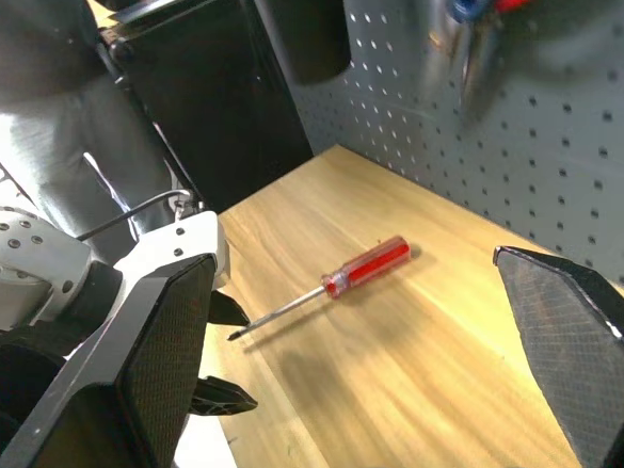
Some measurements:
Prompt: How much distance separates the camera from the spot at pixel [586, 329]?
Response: approximately 2.8 inches

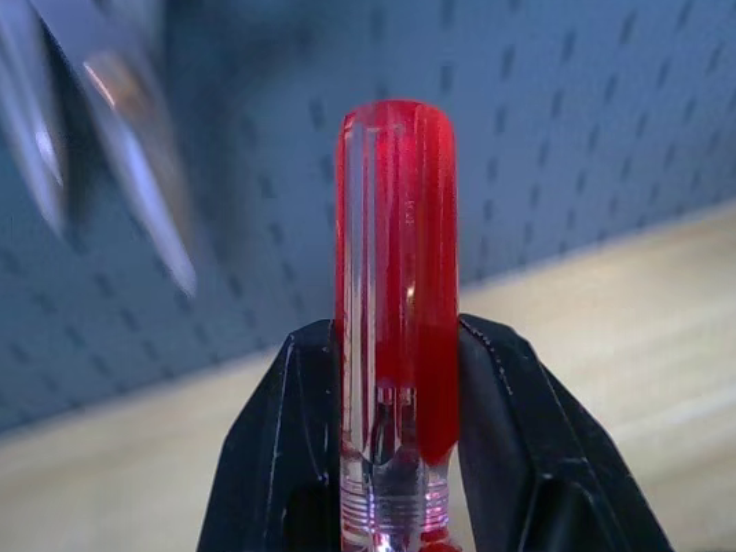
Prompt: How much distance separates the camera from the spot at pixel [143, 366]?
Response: approximately 10.9 inches

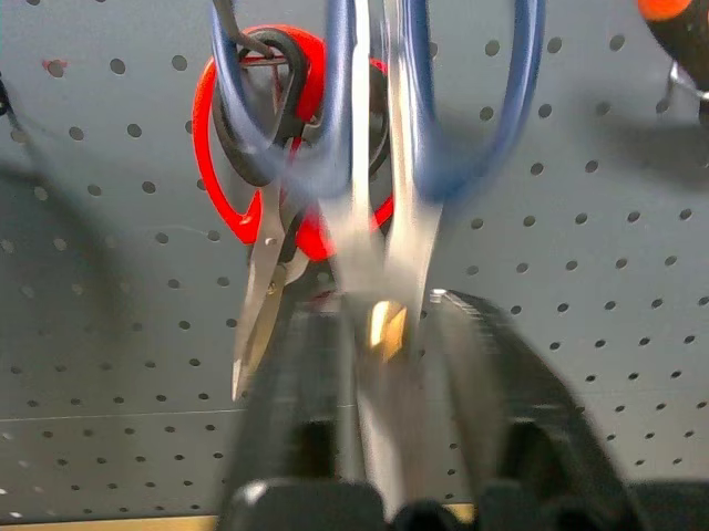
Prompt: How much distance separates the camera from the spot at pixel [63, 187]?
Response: approximately 8.4 inches

